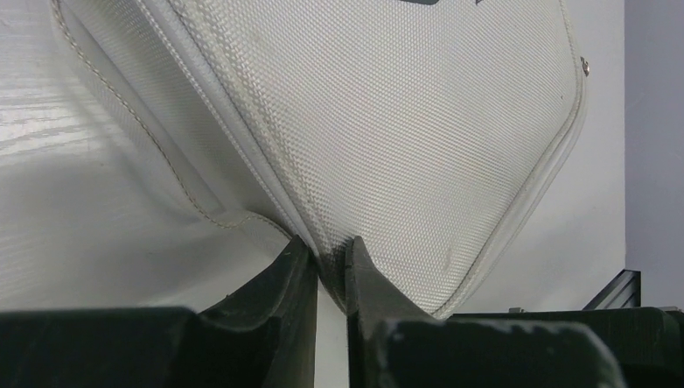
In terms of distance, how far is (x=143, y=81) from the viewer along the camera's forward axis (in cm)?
13.6

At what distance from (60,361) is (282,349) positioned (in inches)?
1.76

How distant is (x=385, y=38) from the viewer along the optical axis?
0.479 ft

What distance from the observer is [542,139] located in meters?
0.209

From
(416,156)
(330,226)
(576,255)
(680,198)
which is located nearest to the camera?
(330,226)

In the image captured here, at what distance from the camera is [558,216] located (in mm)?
440

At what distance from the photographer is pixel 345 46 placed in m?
0.136

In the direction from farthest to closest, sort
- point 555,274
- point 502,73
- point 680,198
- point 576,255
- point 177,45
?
1. point 680,198
2. point 576,255
3. point 555,274
4. point 502,73
5. point 177,45

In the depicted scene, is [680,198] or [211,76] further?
[680,198]

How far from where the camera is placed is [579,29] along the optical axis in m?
0.447

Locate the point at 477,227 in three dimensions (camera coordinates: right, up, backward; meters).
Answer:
(0.063, -0.016, -0.178)

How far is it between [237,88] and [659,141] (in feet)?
2.240

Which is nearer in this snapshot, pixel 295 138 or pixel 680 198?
pixel 295 138

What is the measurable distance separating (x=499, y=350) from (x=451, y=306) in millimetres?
145

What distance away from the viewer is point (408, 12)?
0.153 metres

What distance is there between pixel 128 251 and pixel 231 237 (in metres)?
0.049

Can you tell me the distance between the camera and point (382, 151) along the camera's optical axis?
146 mm

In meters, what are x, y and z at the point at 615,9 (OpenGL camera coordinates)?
(0.376, 0.254, -0.517)

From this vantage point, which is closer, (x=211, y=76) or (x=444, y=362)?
(x=444, y=362)

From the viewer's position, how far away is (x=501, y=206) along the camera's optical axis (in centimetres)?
18.9

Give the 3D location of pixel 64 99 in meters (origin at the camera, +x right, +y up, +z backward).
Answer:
(-0.116, 0.039, -0.155)

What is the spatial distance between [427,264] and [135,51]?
0.442 feet

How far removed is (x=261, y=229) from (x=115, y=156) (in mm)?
80
